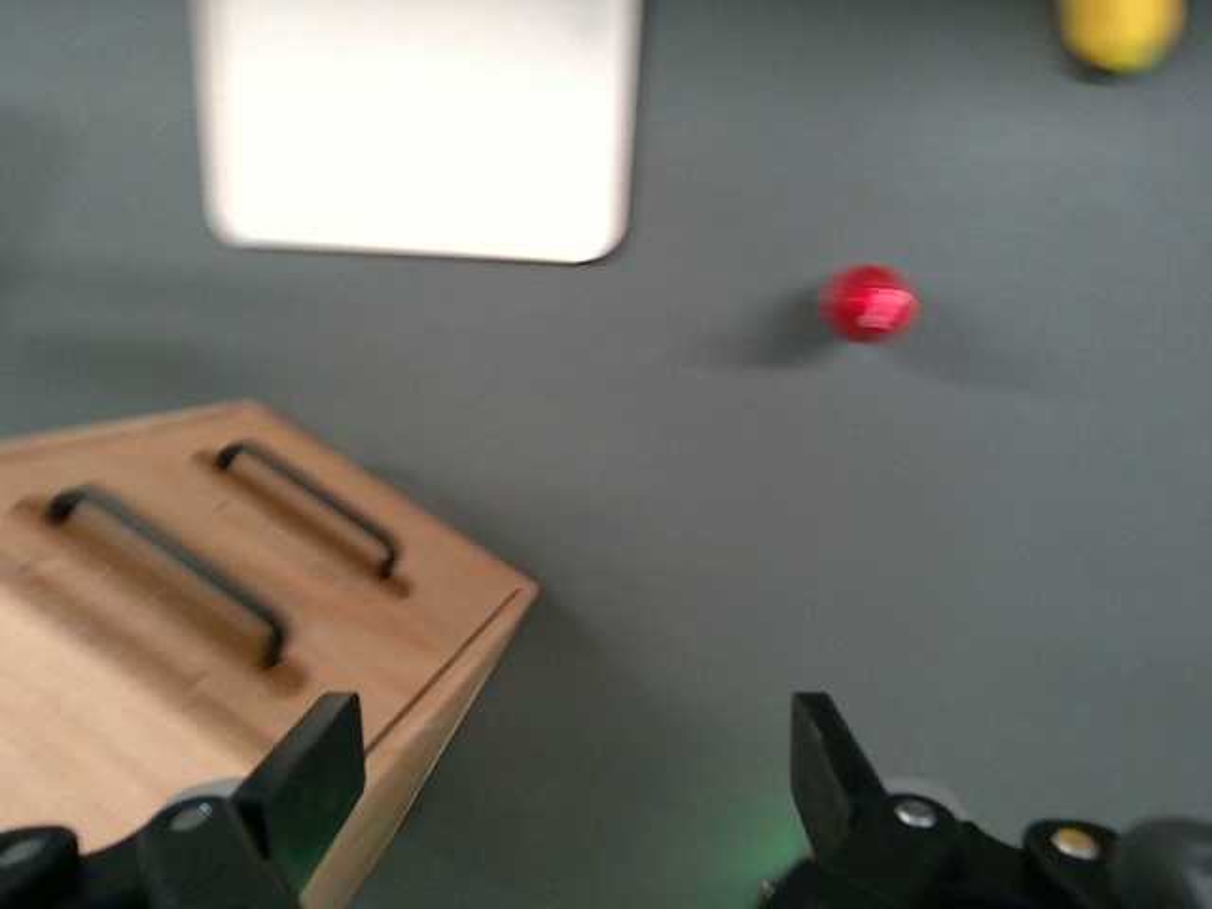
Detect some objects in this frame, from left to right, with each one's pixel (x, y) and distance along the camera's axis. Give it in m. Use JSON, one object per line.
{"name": "wooden drawer box", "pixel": [178, 589], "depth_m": 0.446}
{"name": "white tray", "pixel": [504, 129], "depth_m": 0.606}
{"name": "red ball", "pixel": [862, 303], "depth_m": 0.438}

